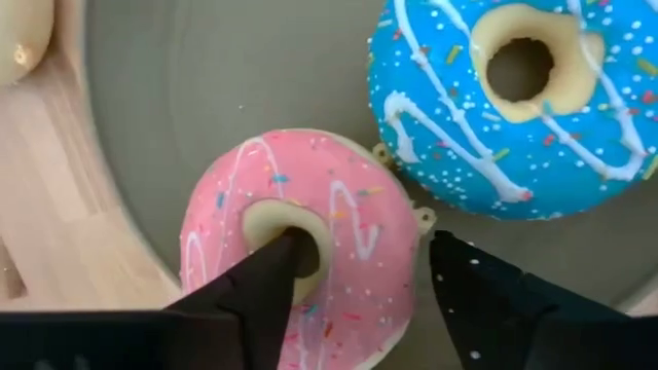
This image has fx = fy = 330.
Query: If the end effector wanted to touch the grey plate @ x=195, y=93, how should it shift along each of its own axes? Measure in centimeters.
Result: left: 6.7 cm / up: 4.4 cm / forward: 4.7 cm
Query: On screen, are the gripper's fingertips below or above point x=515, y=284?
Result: above
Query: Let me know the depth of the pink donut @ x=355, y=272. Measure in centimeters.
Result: 9.3 cm
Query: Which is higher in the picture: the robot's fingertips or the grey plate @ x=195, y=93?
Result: the grey plate @ x=195, y=93
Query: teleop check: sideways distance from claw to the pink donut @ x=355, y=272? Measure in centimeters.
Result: left: 0.4 cm
